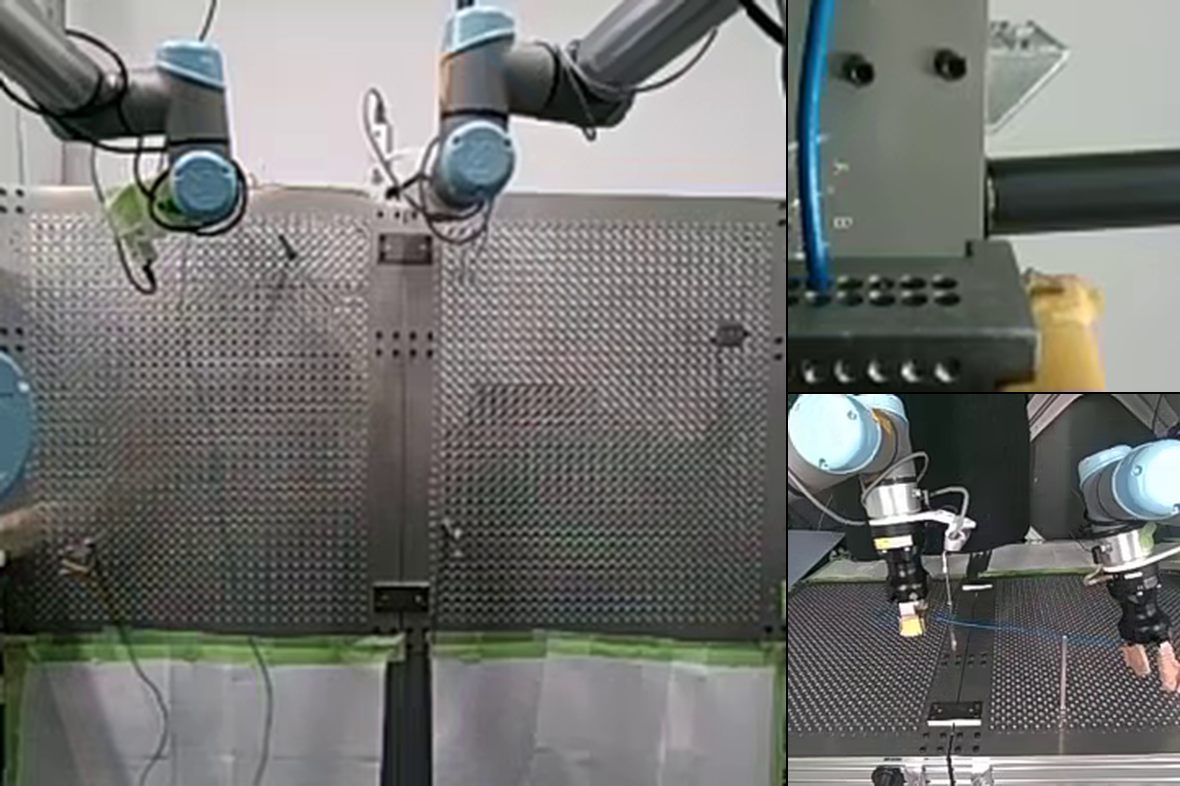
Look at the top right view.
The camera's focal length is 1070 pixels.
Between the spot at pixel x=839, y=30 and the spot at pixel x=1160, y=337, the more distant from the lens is the spot at pixel x=1160, y=337.
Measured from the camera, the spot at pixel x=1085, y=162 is 16.3 inches away.
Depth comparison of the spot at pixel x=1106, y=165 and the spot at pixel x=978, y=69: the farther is the spot at pixel x=1106, y=165.
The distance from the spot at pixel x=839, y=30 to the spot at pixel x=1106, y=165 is 5.0 inches.
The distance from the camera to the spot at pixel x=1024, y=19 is 15.2 inches.
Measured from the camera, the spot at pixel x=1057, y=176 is 16.2 inches away.
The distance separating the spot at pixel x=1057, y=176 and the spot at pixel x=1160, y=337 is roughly 3.4 inches.
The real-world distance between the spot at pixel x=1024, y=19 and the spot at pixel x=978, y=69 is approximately 1.6 inches.
